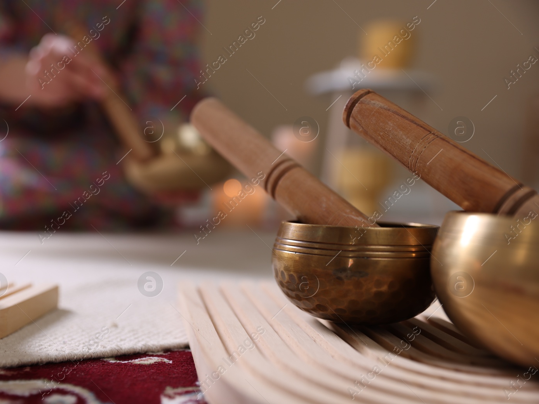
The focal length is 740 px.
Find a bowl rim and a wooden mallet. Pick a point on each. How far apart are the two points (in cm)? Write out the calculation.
Bowl rim: pixel (360, 234), depth: about 40.1 cm
Wooden mallet: pixel (273, 169), depth: about 46.5 cm
Difference in the image plane: about 5.8 cm
Depth difference = 46.5 - 40.1 = 6.4 cm
Total distance = sqrt(difference in the image plane^2 + depth difference^2) = sqrt(5.8^2 + 6.4^2) = 8.6 cm
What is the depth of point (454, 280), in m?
0.361
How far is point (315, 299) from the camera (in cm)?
41.5
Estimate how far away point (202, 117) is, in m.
0.505
